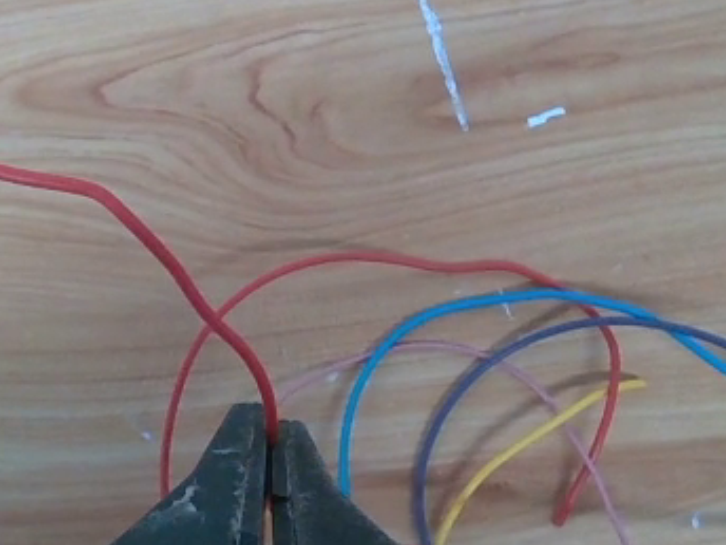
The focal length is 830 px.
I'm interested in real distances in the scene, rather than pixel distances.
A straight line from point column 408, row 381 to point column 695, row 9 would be 114 mm long.
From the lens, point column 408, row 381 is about 190 mm away.
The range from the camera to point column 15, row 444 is 187 mm.
